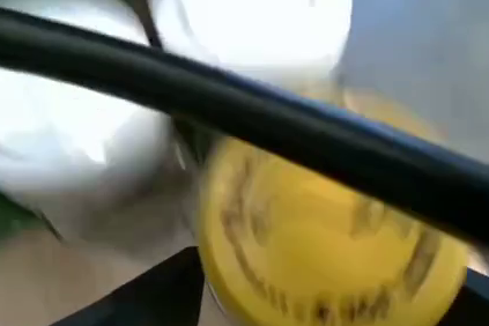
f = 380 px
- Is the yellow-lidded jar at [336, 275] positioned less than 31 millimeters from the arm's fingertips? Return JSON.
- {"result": false}
